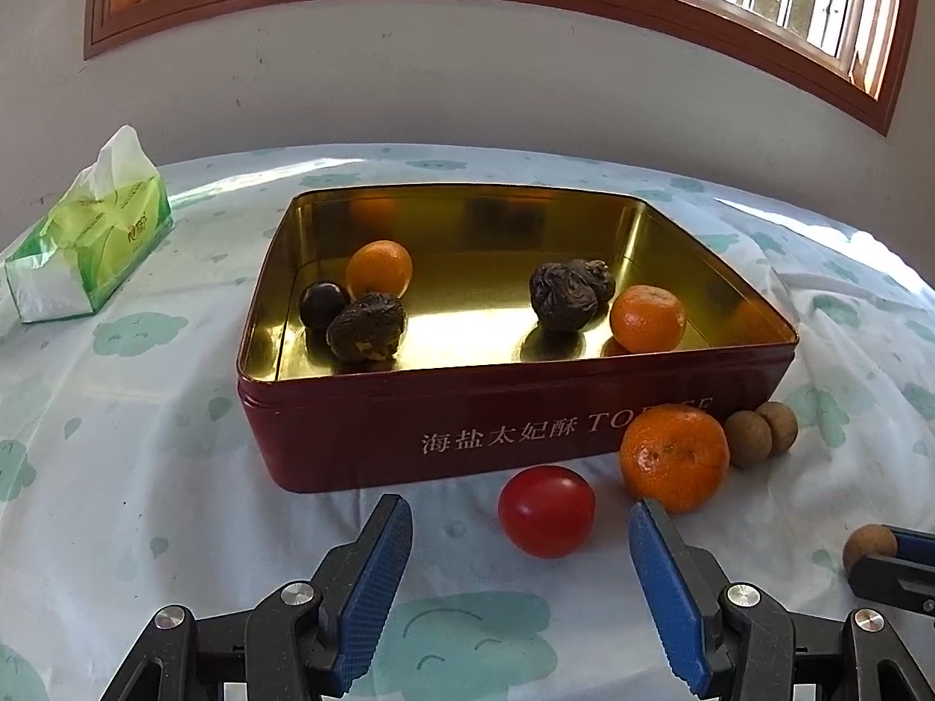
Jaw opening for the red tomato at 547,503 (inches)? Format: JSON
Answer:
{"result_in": 1.2}
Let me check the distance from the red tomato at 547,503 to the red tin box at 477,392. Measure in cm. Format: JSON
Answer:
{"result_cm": 4.0}
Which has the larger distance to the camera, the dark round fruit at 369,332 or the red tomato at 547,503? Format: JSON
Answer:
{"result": "dark round fruit"}
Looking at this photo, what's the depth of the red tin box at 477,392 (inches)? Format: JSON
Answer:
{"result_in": 5.5}
